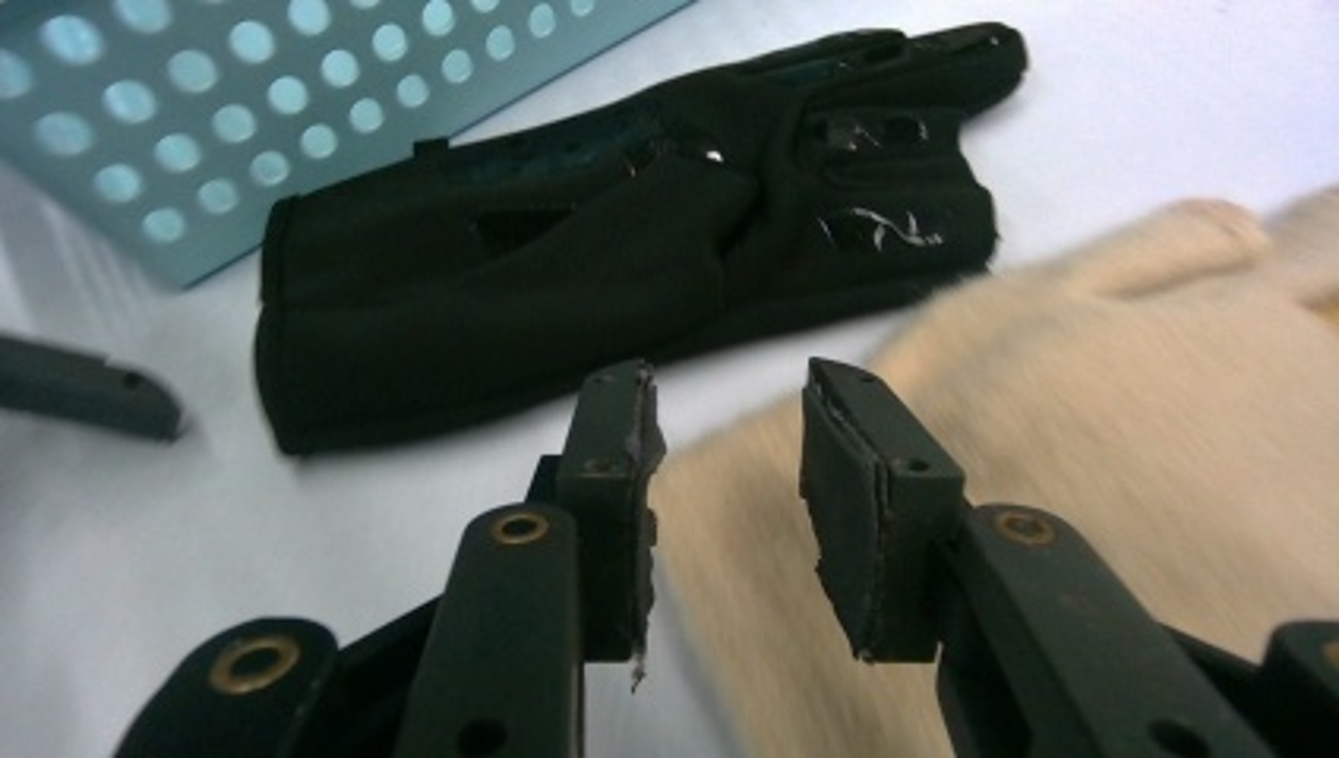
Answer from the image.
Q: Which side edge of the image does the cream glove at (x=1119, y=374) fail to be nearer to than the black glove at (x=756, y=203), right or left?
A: left
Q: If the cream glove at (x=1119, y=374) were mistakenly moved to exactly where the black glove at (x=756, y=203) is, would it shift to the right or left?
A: left
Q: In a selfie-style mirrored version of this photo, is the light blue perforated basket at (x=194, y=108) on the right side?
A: yes
